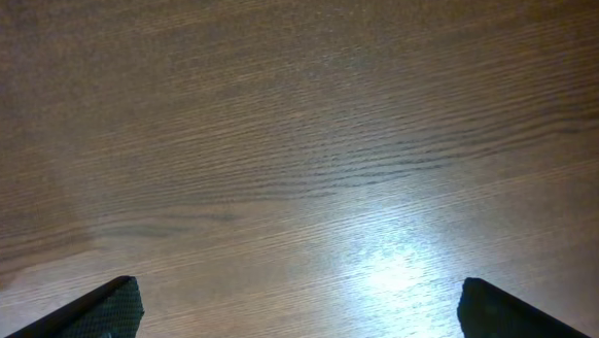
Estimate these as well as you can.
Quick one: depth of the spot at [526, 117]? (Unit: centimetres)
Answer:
It's 24.5 centimetres away.
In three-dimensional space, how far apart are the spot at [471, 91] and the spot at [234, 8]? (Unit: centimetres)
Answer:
I get 17.0 centimetres.
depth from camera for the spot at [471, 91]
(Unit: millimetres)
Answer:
Looks like 235 millimetres.
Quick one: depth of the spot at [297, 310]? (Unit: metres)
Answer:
I'd estimate 0.279 metres.
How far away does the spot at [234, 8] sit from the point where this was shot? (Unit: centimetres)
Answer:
Depth: 20.4 centimetres.
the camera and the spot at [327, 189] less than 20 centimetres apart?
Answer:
no
